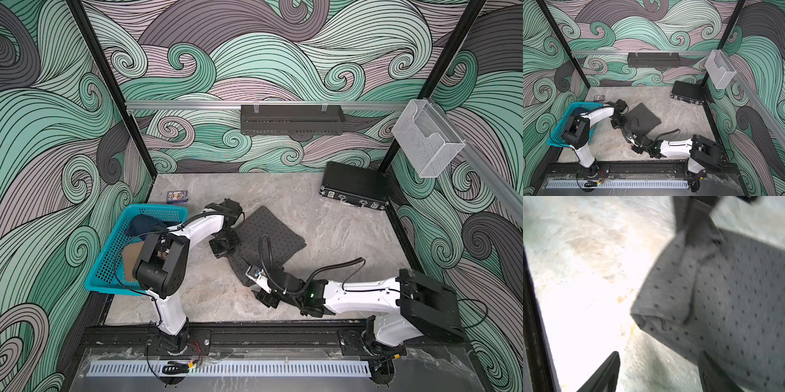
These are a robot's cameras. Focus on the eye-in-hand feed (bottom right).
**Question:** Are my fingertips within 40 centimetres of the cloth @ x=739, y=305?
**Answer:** yes

